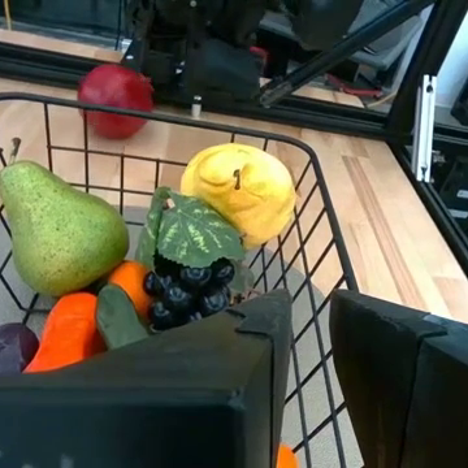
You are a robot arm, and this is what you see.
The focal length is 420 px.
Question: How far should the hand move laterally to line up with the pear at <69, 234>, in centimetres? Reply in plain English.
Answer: The off-center distance of the pear at <69, 234> from the gripper centerline is 13.2 cm to the left.

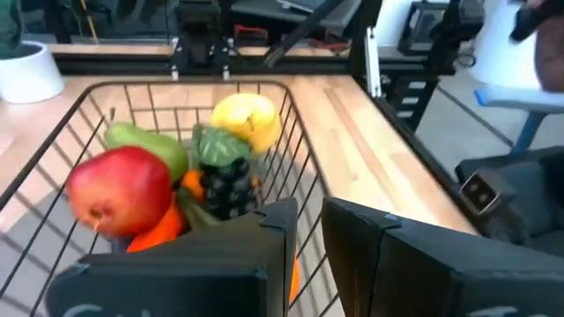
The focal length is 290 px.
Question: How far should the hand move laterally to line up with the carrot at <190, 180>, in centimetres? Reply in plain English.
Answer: The off-center distance of the carrot at <190, 180> from the gripper centerline is 10.5 cm to the left.

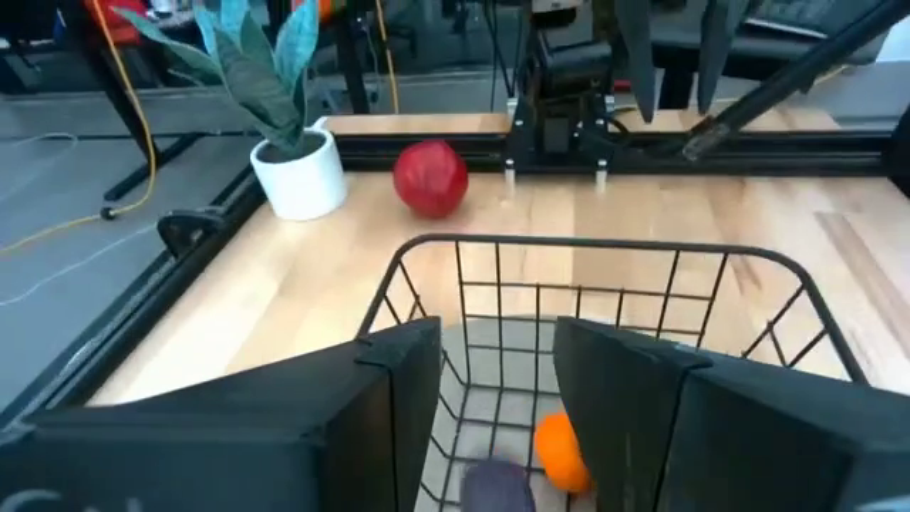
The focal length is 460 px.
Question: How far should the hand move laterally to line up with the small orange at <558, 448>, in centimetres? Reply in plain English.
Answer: The off-center distance of the small orange at <558, 448> from the gripper centerline is 4.4 cm to the right.

